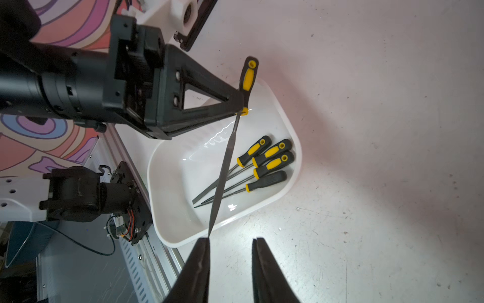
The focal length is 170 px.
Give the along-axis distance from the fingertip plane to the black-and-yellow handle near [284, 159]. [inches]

Estimated 5.8 inches.

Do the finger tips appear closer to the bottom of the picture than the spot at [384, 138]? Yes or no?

Yes.

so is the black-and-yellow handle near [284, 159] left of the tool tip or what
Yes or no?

no

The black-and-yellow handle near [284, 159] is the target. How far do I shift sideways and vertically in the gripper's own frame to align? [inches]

It's 2.8 inches right and 1.1 inches down.

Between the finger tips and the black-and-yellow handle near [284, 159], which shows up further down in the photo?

In the photo, the finger tips appear further down.

